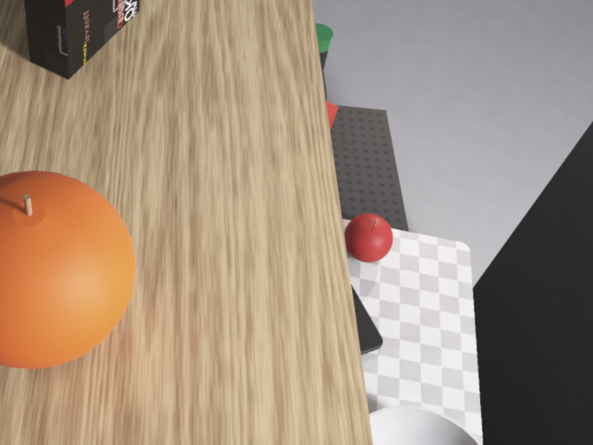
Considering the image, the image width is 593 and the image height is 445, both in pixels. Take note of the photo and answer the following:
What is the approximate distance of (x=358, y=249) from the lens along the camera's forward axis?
0.931 meters

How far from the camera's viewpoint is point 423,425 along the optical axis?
31.26 inches

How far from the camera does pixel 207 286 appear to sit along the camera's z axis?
38.0 centimetres

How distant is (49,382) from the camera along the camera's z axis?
33.3cm

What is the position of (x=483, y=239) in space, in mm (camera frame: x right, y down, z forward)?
(447, 41, 1849)

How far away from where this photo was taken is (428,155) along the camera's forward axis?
1.986 m

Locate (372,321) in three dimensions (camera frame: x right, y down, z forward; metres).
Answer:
(0.090, 0.117, 0.906)

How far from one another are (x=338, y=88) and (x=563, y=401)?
43.42 inches

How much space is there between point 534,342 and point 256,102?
1018 mm

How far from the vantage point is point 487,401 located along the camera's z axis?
4.910ft

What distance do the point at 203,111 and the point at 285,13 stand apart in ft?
0.383

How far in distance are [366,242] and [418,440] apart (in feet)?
0.791

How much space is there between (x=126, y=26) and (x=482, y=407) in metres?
1.237

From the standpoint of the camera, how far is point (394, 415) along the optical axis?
784mm

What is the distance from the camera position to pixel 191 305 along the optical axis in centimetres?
37.1

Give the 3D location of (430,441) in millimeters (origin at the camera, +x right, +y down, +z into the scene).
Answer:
(139, 229, 801)

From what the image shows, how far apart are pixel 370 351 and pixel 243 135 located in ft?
1.628

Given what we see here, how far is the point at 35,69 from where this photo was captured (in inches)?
17.56
